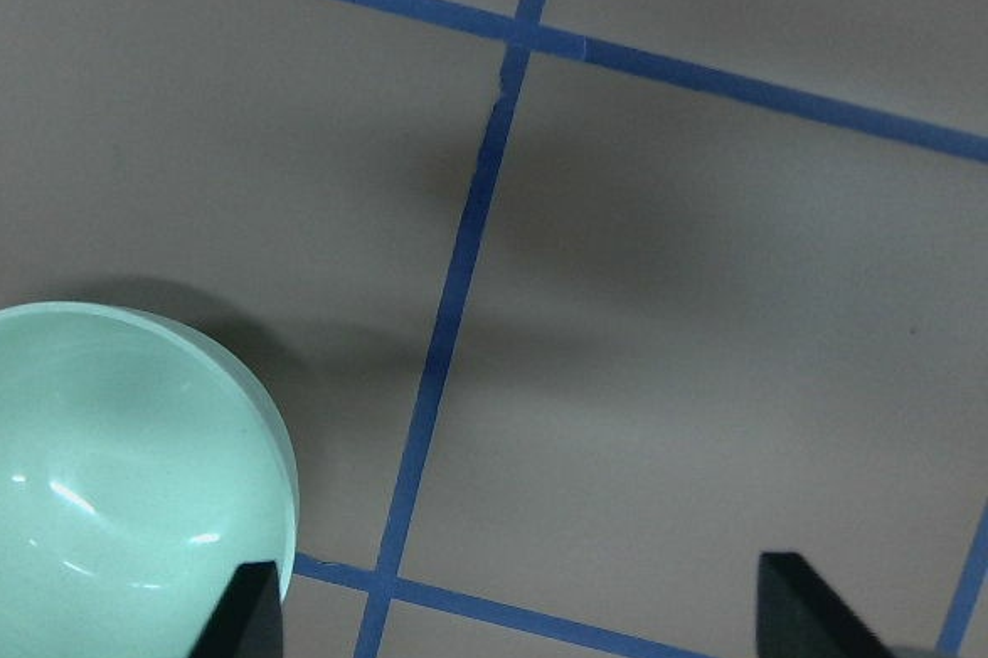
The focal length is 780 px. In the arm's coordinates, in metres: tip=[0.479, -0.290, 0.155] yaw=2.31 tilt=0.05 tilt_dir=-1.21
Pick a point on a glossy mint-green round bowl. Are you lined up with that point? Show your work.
Glossy mint-green round bowl: at (88, 495)
Going straight down, the gripper lands at: (503, 397)
Gap right in the picture: about -0.170 m
Gap up in the picture: about -0.036 m
Picture right, in the arm's axes = (cos(yaw), sin(yaw)) = (cos(2.31), sin(2.31)) = (-0.674, 0.739)
Picture up, in the arm's axes = (-sin(yaw), cos(yaw)) = (-0.739, -0.674)
Move = gap right * picture right + gap up * picture up = -0.170 * (-0.674, 0.739) + (-0.036) * (-0.739, -0.674) = (0.141, -0.101) m
Target = tip + move = (0.479, -0.290) + (0.141, -0.101) = (0.620, -0.391) m
Length of the move = sqrt(0.141^2 + (-0.101)^2) = 0.173 m
Lined up (within 0.02 m)? 0.173 >= 0.02, so no
